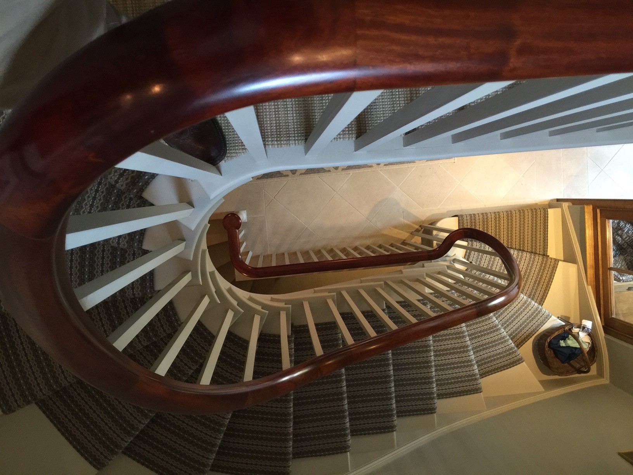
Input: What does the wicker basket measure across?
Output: 33 cm, roughly.
